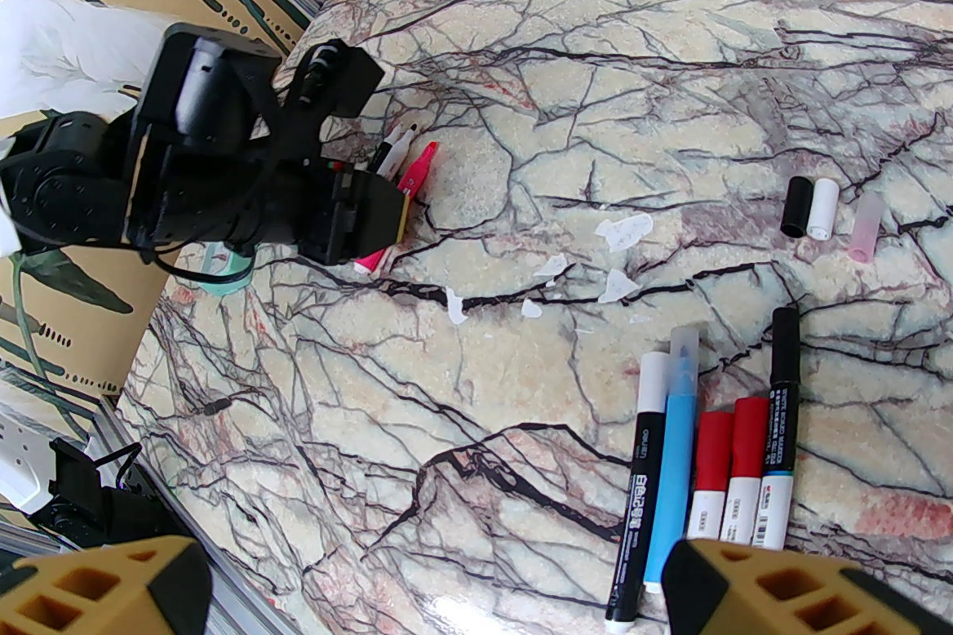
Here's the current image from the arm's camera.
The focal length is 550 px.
**fingertips to the pale pink pen cap near (x=871, y=206), forward component along the tool axis only (millimetres)?**
roughly 146 millimeters

**How far do the fingertips need to slide left or right to match up with the pale pink pen cap near (x=871, y=206) (millimetres)?**
right 221 millimeters

**Estimate the straight-line distance from the gripper tips to the white cap near (x=824, y=195). I need it in millimetres.**
roughly 259 millimeters

